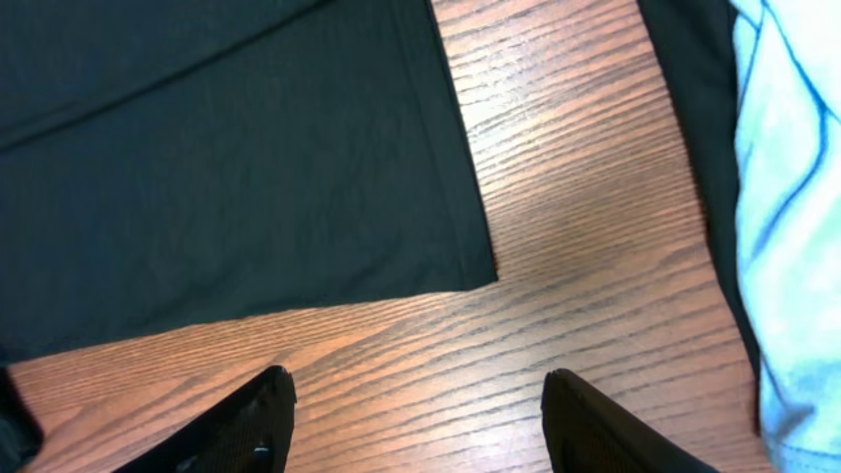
Relative to the gripper's current aim, how far over and up or down is the black garment at <687, 24> in cm?
11.8 cm right; 7.8 cm up
Where does the black cloth at <238, 179> sit laterally compared with the fingertips in cm?
10.9 cm left
How far is the black cloth at <238, 179> beyond where the jaws currently end, along the gripper axis in cm?
17.5 cm
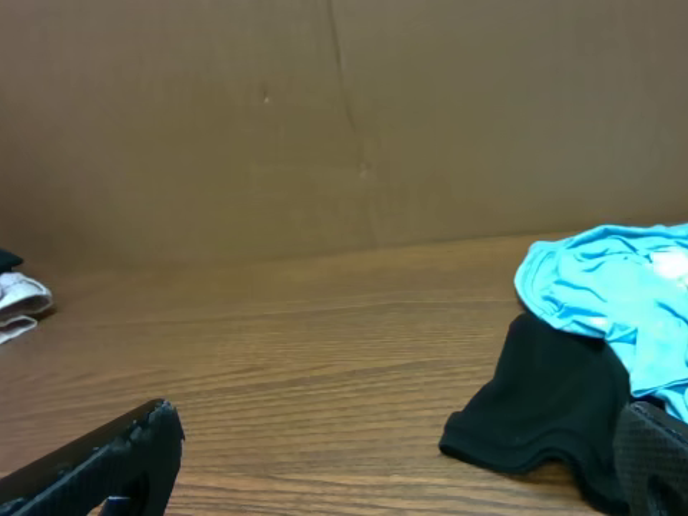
Where does the black garment at <539, 416> sit laterally compared with the fingertips in cm?
9.9 cm right
How far is the black garment at <539, 416> beyond where the jaws currently end, along the gripper axis in cm?
18.0 cm
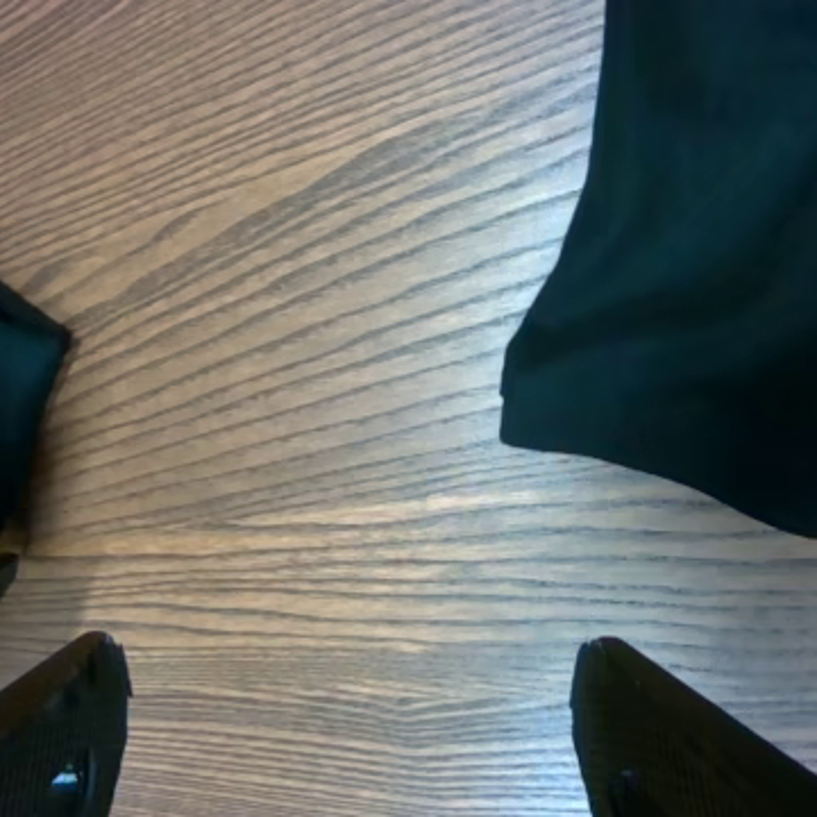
Where does the black garment at <795, 343> sit laterally compared with the fingertips in cm?
11.8 cm right
How far is the black garment at <795, 343> beyond where the jaws currently end, along the gripper axis in cm?
11.2 cm
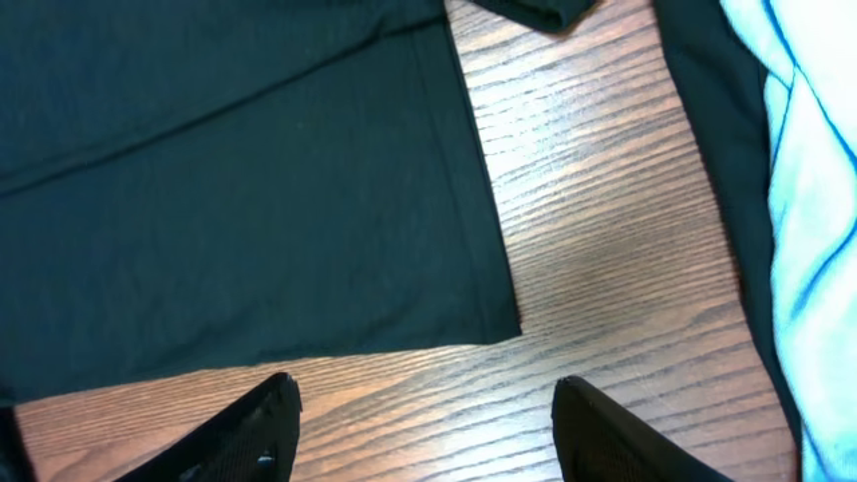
Where does the black garment at <718, 74> sit laterally compared with the fingertips in cm?
12.6 cm right
How far is the black garment at <718, 74> beyond where the jaws currently end, along the gripper axis in cm?
12.8 cm
